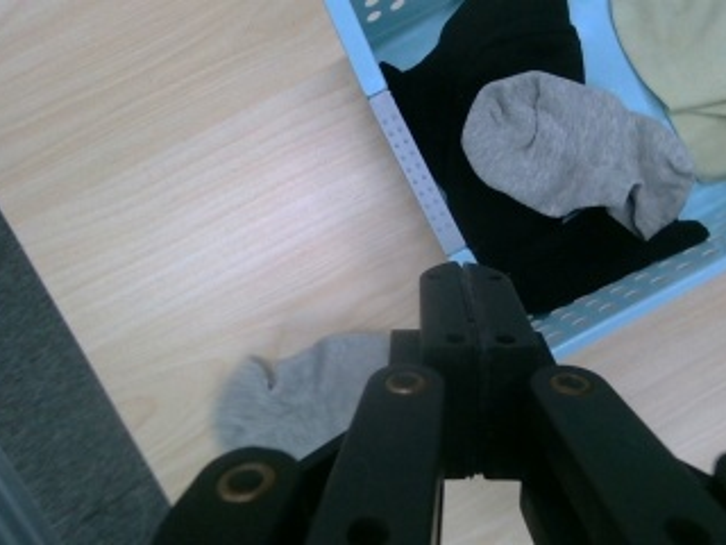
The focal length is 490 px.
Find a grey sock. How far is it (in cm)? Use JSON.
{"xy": [561, 148], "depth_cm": 28.0}
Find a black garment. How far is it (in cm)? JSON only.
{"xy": [507, 39], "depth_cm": 28.1}
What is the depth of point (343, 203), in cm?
30.0
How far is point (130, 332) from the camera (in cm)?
29.6
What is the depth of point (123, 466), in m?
0.957
